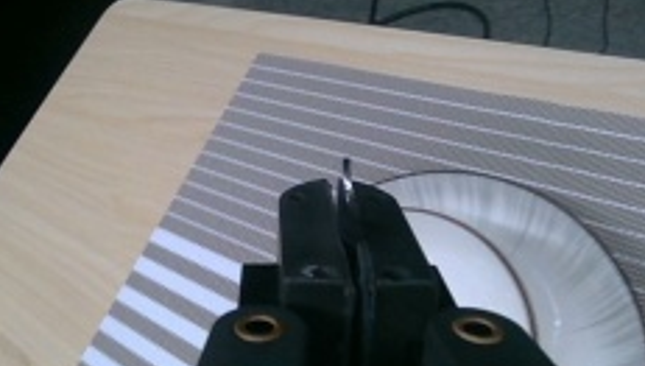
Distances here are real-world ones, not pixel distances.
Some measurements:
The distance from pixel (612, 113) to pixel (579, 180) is 4.2 centimeters.
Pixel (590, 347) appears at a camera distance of 27.3 centimeters.
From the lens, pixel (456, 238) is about 25.6 centimeters away.
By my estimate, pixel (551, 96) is 35.1 centimeters from the camera.
